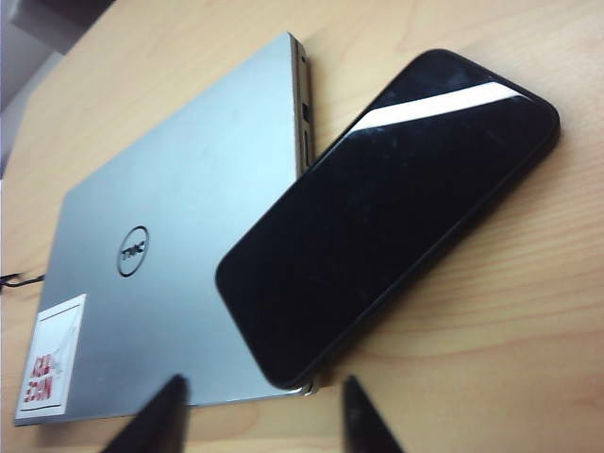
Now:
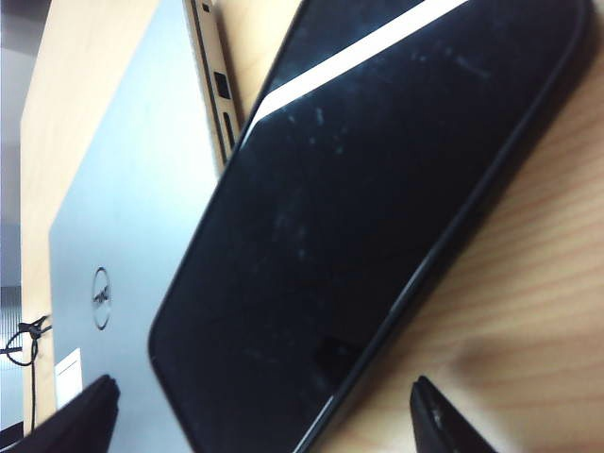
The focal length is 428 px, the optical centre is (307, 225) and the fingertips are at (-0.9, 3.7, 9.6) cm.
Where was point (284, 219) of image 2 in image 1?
[355, 199]
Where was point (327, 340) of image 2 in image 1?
[374, 271]
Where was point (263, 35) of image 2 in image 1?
[345, 89]
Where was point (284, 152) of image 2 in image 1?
[365, 160]
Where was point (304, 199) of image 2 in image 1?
[374, 189]
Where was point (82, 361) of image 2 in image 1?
[86, 306]
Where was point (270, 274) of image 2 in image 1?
[338, 230]
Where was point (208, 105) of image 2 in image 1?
[297, 122]
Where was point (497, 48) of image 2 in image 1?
[510, 129]
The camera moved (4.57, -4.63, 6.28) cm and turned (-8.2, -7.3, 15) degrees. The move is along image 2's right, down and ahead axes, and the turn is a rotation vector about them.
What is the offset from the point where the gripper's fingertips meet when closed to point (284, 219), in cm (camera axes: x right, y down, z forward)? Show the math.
Same point in image 1: (355, 199)
Lens distortion: small
Without the rotation = (355, 199) rotated by (8.2, 7.3, -15) degrees = (395, 116)
Parallax in x = 395 − 284 = 111 px
Pixels from centre = 395 − 307 = 88 px
Depth = (focal length × move right − pixels from centre × move ahead) ÷ parallax = (428 × 4.57 − 88 × 6.28) ÷ 111 = (1955.96 − 552.64) ÷ 111 = 1403.32 ÷ 111 = 12.6 cm
Right of the camera = (x − centre x) × depth ÷ focal length = (284 − 307) × 12.6 ÷ 428 = -0.7 cm
Down from the camera = (y − centre y) × depth ÷ focal length = (219 − 225) × 12.6 ÷ 428 = -0.2 cm
Offset = (right, down, depth) − fingertips = (-0.7, -0.2, 12.6) − (-0.9, 3.7, 9.6) = (0.2, -3.9, 3.0) cm
If I closed now, would that point be between the fingertips? no
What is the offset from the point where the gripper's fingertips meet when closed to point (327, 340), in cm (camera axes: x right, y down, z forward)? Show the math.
Same point in image 1: (374, 271)
Lens distortion: small
Without the rotation = (374, 271) rotated by (8.2, 7.3, -15) degrees = (432, 184)
Parallax in y = 184 − 340 = -156 px
Pixels from centre = 184 − 225 = -41 px
Depth = (focal length × move down − pixels from centre × move ahead) ÷ parallax = (428 × (-4.63) − (-41) × 6.28) ÷ (-156) = (-1981.64 − (-257.48)) ÷ (-156) = -1724.16 ÷ (-156) = 11.1 cm
Right of the camera = (x − centre x) × depth ÷ focal length = (327 − 307) × 11.1 ÷ 428 = 0.5 cm
Down from the camera = (y − centre y) × depth ÷ focal length = (340 − 225) × 11.1 ÷ 428 = 3.0 cm
Offset = (right, down, depth) − fingertips = (0.5, 3.0, 11.1) − (-0.9, 3.7, 9.6) = (1.4, -0.7, 1.5) cm
If I closed now, would that point be between the fingertips? no
